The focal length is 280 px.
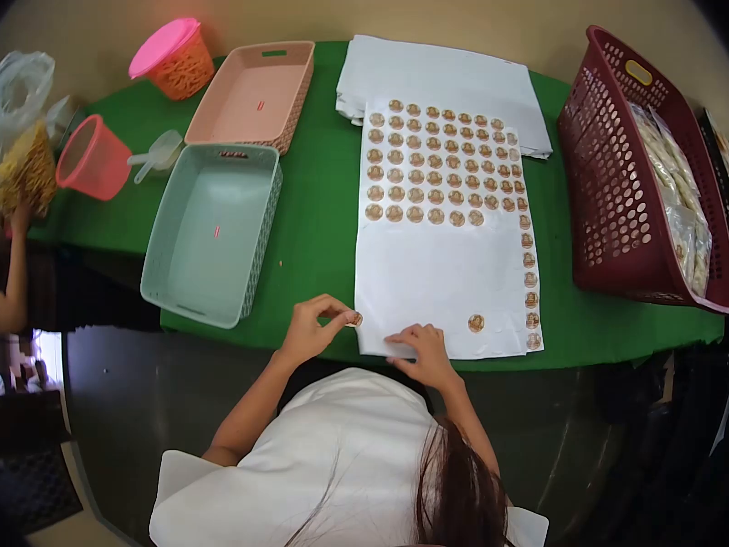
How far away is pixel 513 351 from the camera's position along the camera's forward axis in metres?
0.43

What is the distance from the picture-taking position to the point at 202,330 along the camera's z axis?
1.546ft

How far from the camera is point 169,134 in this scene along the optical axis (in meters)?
0.47

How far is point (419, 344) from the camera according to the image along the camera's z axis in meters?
0.43

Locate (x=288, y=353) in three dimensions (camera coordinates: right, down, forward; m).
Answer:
(-0.096, 0.102, 0.339)

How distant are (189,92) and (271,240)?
0.56 meters

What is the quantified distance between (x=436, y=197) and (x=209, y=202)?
459mm

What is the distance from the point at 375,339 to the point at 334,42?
2.284ft

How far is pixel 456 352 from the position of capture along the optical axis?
454 mm

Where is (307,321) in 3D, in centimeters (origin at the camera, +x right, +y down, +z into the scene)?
(-7.3, 6.2, 35.2)

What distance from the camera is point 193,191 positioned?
1.598 ft

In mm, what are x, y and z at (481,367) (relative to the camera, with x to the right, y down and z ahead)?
(215, 173, 464)

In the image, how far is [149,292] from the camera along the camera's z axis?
406 millimetres

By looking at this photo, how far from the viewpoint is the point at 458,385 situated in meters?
0.38

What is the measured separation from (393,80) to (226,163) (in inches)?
16.20

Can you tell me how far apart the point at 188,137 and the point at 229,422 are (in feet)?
1.76

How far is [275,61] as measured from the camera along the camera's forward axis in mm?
521

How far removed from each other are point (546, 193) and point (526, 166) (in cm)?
7.2
